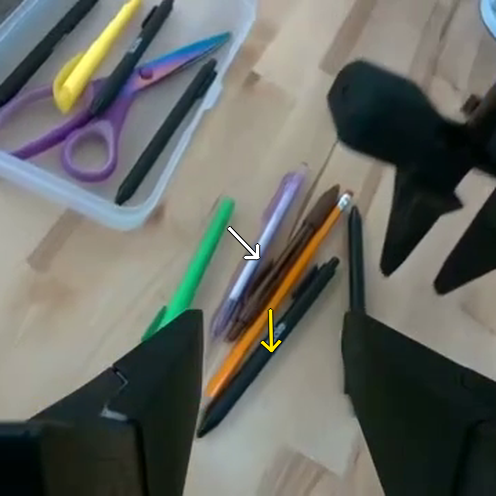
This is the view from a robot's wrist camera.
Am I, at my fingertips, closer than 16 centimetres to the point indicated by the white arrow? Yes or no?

No.

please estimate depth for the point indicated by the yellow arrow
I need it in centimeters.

28.8 centimetres.

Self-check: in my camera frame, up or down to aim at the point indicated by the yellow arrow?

Down.

